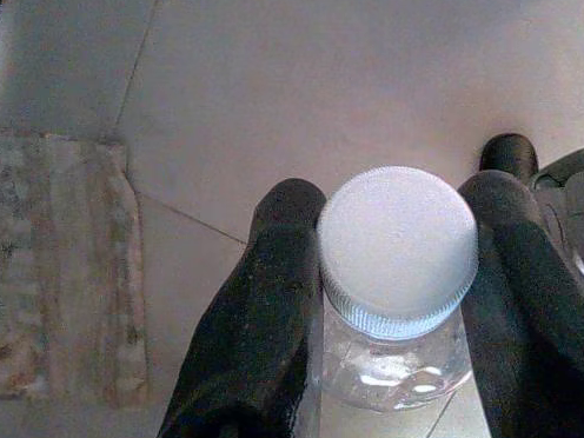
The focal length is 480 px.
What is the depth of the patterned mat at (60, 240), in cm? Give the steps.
True span: about 37.9 cm
Edge pixels: (60, 138), (60, 398)
Span in pixels = 398 - 138 = 260 px
Depth = focal length * true span / span in pixels = 480 * 37.9 / 260 = 70.0 cm
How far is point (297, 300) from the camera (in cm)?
6.5
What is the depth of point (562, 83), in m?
0.564
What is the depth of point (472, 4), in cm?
56.4
